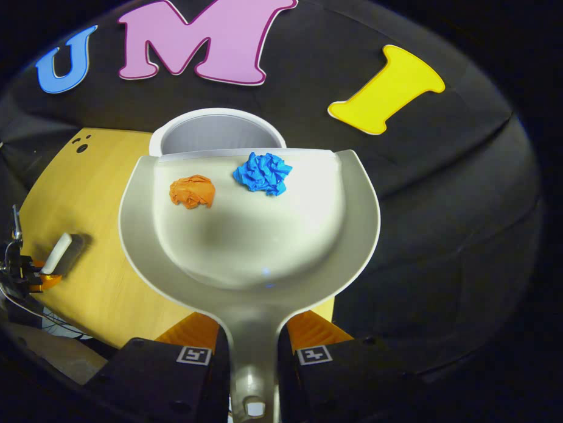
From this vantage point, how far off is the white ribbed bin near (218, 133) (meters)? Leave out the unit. 0.364
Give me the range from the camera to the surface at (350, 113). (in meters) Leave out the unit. 0.361
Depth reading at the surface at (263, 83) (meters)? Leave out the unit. 0.316
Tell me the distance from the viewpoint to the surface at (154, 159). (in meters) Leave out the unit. 0.158
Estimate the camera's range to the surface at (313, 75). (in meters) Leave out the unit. 0.287
